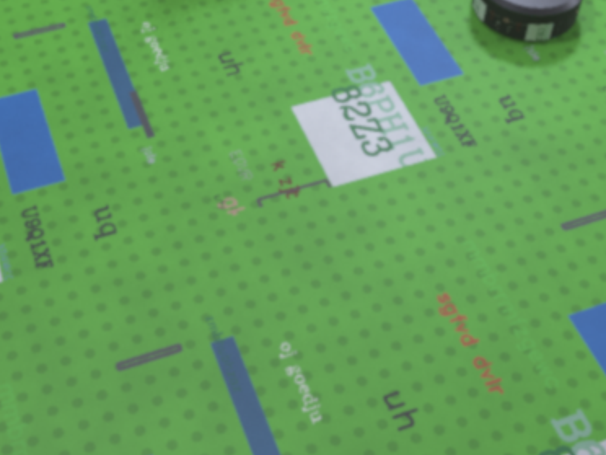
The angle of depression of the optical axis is 53 deg.
